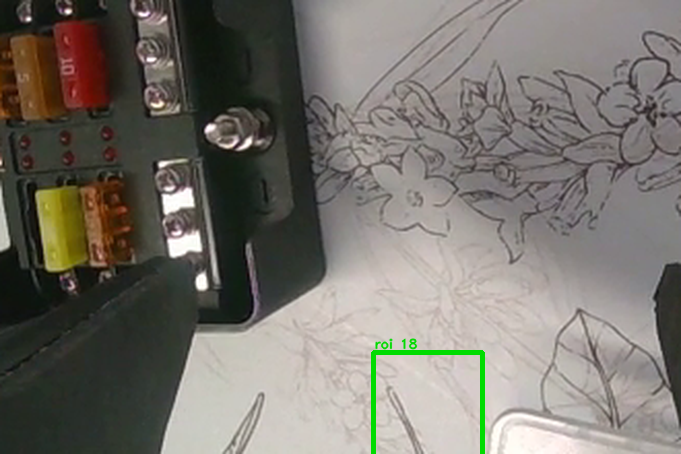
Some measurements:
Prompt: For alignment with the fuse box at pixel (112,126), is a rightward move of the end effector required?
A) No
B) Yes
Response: A)

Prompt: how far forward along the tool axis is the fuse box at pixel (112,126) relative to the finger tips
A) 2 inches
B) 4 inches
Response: A)

